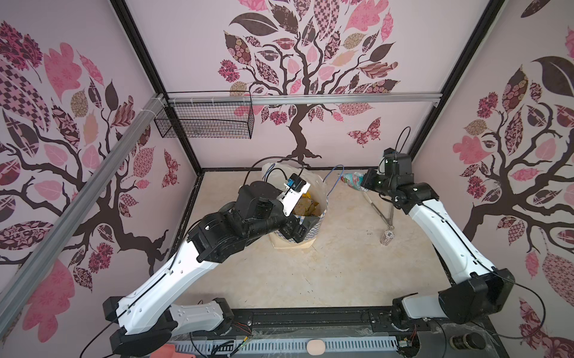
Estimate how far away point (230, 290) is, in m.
0.848
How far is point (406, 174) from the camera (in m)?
0.575
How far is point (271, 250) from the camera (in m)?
0.938
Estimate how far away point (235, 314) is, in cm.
77.3
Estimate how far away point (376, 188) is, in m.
0.679
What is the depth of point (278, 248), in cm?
94.6
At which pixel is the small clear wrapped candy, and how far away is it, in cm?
(388, 235), 90.2 cm
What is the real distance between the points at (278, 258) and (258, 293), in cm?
15.6
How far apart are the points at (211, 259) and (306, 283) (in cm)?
55.8
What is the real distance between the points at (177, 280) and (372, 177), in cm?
59.4
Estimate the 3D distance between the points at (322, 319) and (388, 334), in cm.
22.4
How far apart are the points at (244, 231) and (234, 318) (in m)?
0.438
